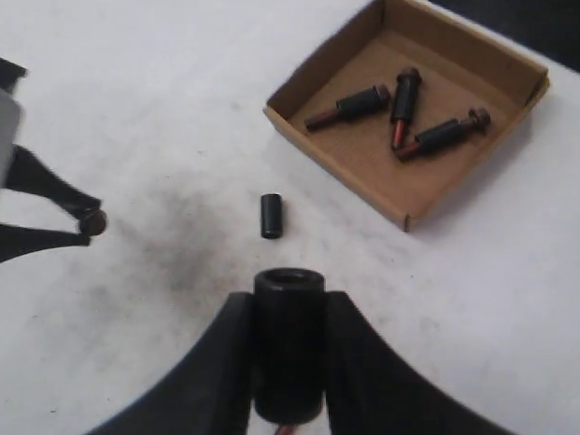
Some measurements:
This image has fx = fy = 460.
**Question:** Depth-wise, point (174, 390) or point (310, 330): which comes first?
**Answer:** point (174, 390)

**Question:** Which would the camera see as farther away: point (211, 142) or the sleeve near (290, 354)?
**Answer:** point (211, 142)

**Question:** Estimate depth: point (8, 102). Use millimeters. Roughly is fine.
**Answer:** 206 mm

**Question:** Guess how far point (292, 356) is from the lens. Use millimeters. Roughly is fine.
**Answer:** 107 mm

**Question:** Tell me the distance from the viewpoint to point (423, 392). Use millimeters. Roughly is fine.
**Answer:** 74 mm

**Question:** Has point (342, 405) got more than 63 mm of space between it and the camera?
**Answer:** yes

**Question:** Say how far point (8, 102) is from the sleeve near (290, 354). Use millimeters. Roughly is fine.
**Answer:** 181 mm

